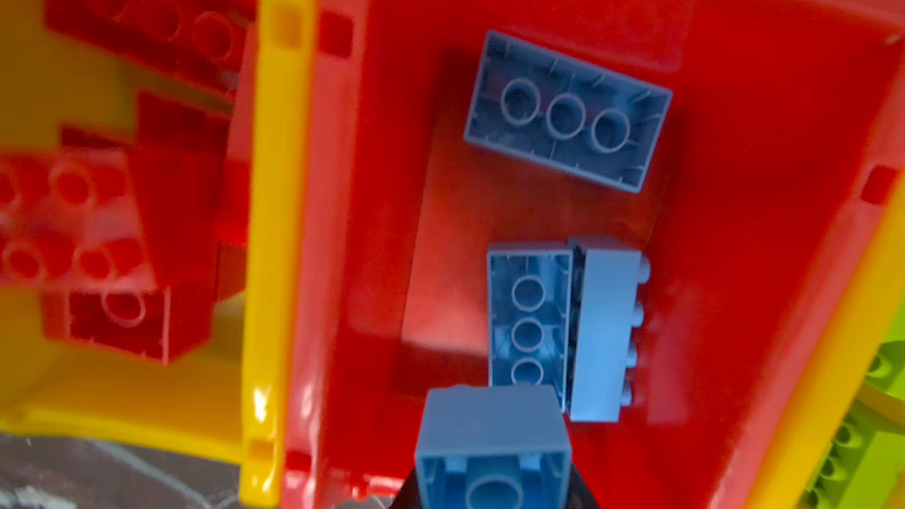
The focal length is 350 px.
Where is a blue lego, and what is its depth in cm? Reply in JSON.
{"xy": [559, 112], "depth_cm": 12.3}
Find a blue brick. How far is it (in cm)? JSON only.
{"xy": [528, 268], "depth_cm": 12.9}
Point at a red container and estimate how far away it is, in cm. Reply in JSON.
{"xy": [802, 63], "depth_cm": 8.3}
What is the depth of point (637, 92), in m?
0.120
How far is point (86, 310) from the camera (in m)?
0.113
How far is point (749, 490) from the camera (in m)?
0.090
